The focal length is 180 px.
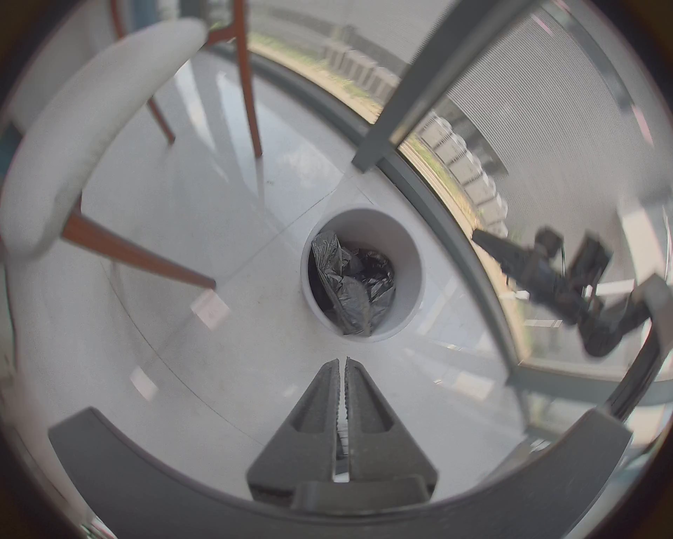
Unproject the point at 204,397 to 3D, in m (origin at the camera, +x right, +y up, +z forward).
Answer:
(-0.367, -0.351, 0.370)

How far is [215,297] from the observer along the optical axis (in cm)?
41.8

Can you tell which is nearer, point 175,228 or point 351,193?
point 175,228

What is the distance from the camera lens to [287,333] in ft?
1.539

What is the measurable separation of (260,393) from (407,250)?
1.708 feet

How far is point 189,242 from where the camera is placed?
0.407 metres

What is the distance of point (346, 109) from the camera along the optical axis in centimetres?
55.4

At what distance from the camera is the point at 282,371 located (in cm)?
45.2

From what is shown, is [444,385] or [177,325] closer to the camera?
[177,325]

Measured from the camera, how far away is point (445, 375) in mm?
635

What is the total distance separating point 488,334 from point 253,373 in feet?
3.603

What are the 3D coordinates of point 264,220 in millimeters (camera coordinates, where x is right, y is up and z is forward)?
(-199, 138, 479)

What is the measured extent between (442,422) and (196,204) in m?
1.282

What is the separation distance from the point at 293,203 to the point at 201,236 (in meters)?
0.275

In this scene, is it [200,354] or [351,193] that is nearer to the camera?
[200,354]

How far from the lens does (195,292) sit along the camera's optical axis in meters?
0.402

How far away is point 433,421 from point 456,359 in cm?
30.2

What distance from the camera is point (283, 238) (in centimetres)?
49.2

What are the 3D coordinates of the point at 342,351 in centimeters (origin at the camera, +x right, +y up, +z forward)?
(1.9, -24.1, 51.3)

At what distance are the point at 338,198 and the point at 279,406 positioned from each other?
652 mm

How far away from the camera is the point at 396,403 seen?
551mm
